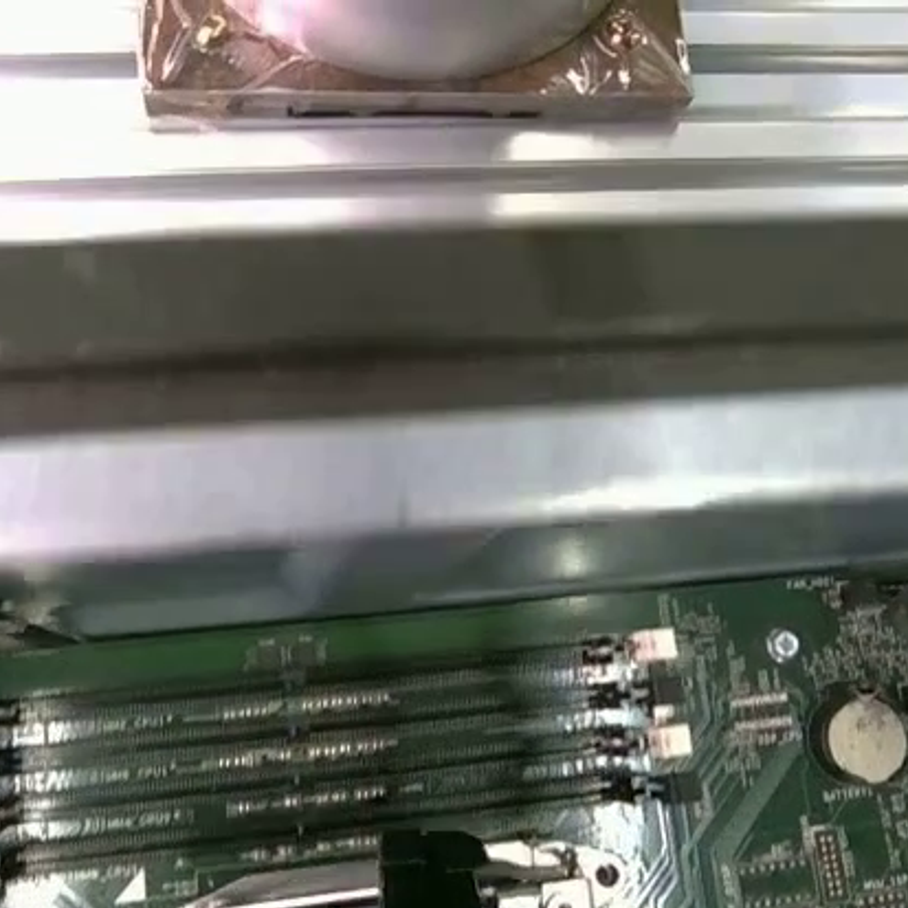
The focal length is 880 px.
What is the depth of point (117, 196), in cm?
23.4
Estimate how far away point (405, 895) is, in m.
0.124
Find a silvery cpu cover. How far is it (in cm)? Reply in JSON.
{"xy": [216, 56], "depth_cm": 23.6}
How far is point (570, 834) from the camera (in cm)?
19.4
